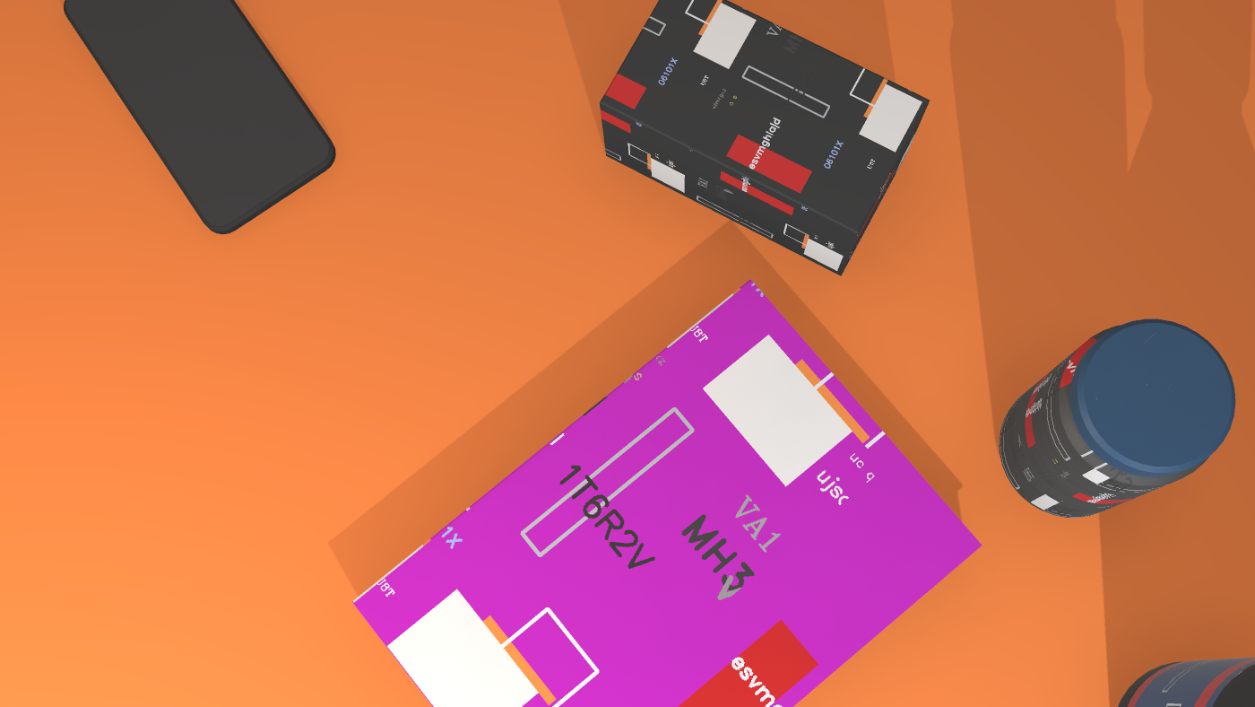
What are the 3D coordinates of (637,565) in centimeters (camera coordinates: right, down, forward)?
(0.4, 9.2, 68.0)

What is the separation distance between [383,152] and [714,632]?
276 mm

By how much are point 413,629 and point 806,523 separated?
17.7cm

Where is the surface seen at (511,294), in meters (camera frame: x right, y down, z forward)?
(-0.054, -0.028, 0.732)

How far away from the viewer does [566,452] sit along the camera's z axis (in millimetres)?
691

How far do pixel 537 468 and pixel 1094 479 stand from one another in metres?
0.24

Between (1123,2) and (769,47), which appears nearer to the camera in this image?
(769,47)

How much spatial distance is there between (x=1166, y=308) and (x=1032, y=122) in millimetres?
107

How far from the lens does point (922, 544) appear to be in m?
0.68

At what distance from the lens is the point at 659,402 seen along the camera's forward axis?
0.69 m

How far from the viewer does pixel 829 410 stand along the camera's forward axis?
69.2cm

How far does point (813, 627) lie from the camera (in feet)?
2.21

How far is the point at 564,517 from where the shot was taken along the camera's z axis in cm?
68.5

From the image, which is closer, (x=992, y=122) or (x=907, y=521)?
(x=907, y=521)

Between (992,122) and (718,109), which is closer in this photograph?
(718,109)

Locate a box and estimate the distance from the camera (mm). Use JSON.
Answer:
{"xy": [759, 126], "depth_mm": 672}

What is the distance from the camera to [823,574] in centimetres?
67.7

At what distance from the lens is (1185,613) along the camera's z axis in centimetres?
69.3
